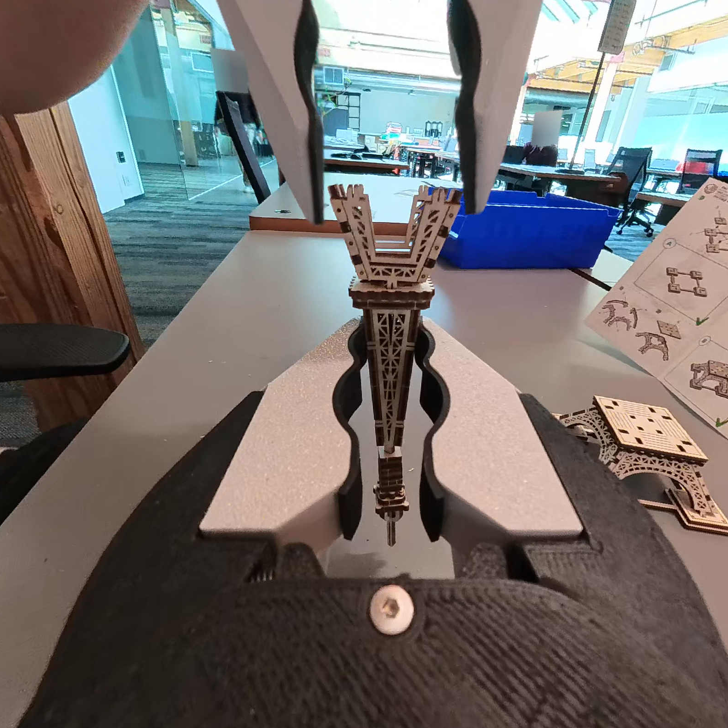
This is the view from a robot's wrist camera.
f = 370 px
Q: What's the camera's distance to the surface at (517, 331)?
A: 40.6 cm
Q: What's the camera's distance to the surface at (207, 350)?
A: 34.6 cm
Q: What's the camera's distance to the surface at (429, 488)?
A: 7.2 cm
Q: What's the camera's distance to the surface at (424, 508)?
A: 7.8 cm
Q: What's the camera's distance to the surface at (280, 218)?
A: 76.3 cm
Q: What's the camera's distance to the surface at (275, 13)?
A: 8.7 cm
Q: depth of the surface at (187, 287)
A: 248.5 cm
